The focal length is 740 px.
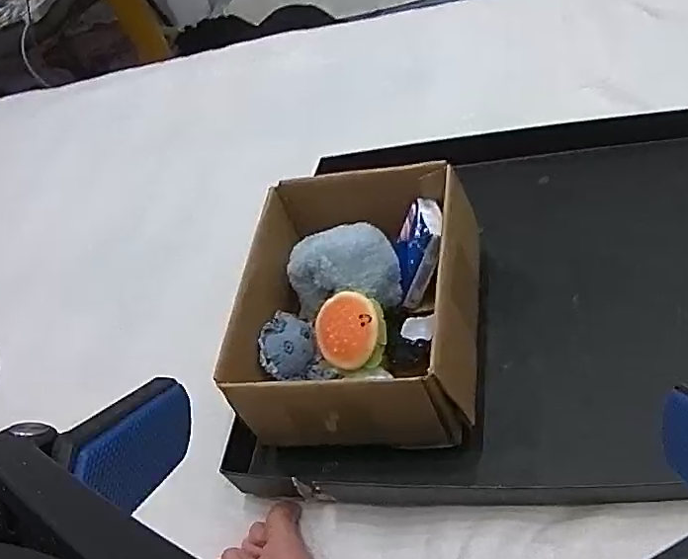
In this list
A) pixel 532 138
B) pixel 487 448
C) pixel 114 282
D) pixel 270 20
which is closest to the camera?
pixel 487 448

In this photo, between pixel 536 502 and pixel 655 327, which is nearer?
pixel 536 502

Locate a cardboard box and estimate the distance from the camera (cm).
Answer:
[346, 407], 47.3 cm

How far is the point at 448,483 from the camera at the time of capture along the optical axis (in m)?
0.489

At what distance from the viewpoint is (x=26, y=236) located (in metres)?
0.885

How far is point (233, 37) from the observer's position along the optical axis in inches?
68.60

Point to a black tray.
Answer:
[633, 288]

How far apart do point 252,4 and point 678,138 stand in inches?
68.02

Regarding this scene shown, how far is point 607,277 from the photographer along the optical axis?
54.9cm

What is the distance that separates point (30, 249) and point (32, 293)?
8.7 centimetres

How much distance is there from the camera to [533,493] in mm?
442

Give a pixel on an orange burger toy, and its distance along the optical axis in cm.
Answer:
(351, 330), 51.3 cm

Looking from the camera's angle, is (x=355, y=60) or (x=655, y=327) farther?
(x=355, y=60)

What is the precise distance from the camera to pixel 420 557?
1.537ft

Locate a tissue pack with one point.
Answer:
[420,239]

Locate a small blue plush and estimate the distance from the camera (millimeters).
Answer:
(287, 345), 553 millimeters

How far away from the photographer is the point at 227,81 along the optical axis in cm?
96.4

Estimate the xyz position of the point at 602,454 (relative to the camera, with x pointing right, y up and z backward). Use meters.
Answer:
(0.168, -0.119, -0.462)

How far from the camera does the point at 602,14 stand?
31.03 inches

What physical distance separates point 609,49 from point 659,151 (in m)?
0.192

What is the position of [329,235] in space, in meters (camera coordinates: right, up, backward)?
(-0.011, 0.033, -0.556)

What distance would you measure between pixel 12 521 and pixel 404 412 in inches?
15.46
